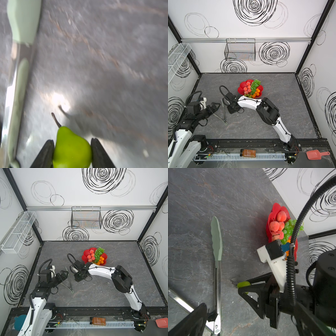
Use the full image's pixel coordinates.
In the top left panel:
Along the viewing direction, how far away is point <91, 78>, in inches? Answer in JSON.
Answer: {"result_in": 3.8}
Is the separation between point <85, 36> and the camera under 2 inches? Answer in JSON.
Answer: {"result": false}
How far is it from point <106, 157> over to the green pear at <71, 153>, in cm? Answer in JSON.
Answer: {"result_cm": 2.4}
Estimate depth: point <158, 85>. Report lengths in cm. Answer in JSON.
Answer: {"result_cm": 9.0}
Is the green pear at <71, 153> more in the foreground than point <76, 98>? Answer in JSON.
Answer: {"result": true}
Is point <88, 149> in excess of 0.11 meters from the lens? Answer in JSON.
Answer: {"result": false}
